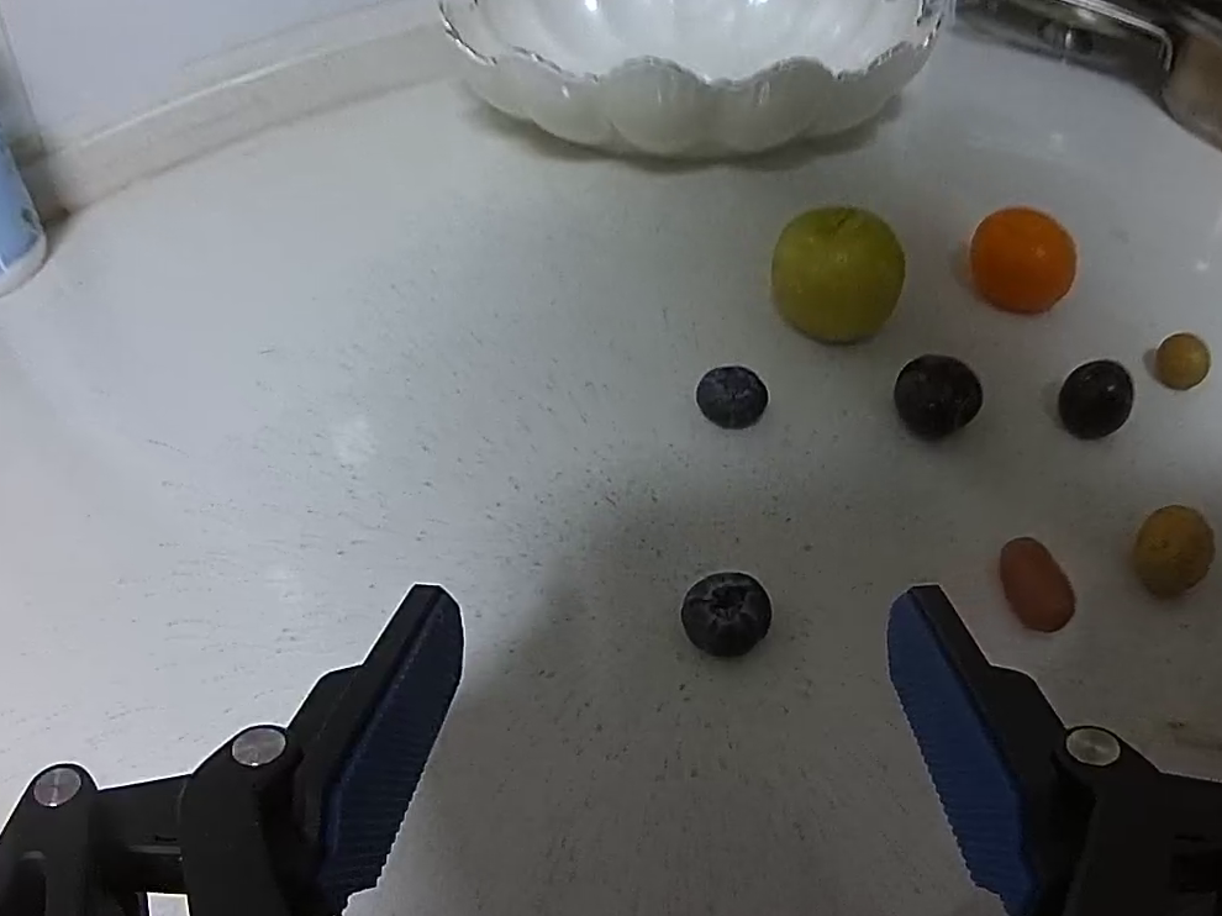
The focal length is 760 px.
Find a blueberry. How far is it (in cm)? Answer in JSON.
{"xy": [727, 610], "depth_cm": 18.2}
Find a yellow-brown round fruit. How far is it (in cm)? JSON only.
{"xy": [1173, 554], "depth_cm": 18.1}
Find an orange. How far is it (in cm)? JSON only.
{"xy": [1022, 253], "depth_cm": 26.9}
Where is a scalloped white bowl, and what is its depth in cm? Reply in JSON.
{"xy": [714, 53], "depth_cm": 47.7}
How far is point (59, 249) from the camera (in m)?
0.351
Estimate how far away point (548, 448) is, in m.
0.239
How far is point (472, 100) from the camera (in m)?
0.446
